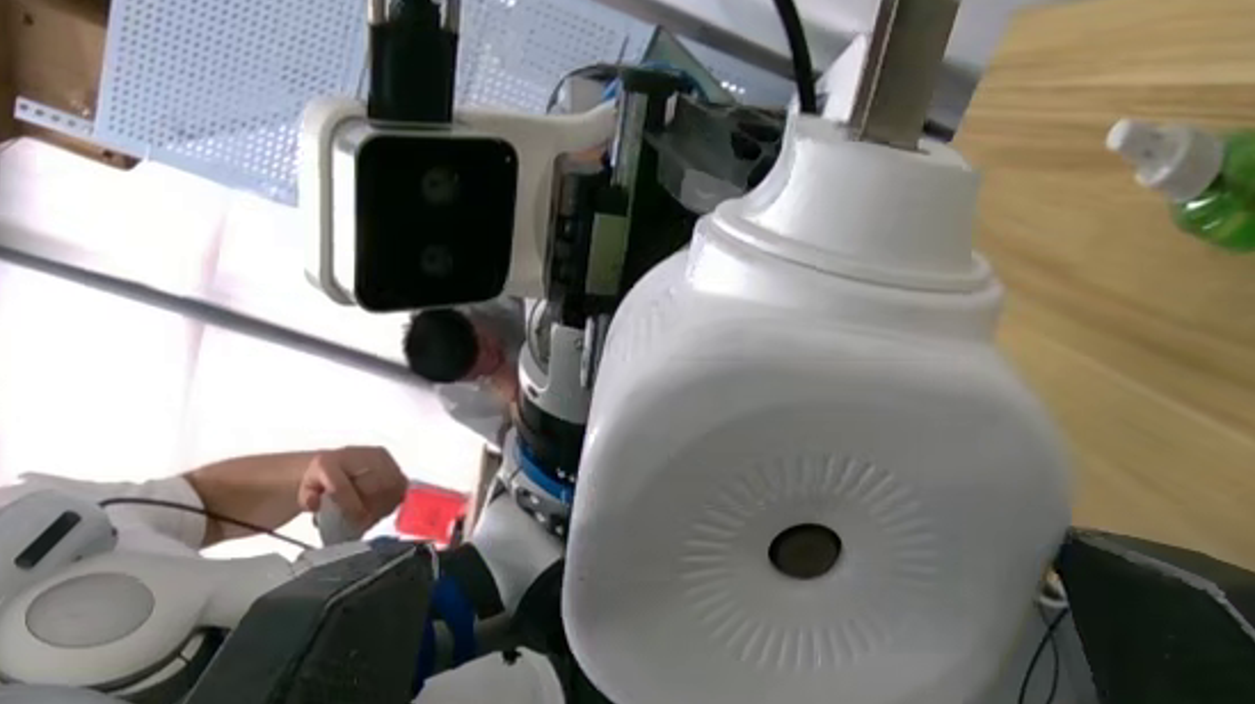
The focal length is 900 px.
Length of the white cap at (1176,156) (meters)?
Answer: About 0.044m
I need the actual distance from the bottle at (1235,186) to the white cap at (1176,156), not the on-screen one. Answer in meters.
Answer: About 0.031m
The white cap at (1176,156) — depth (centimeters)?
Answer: About 35.0cm
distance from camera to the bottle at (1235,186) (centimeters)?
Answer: About 35.7cm
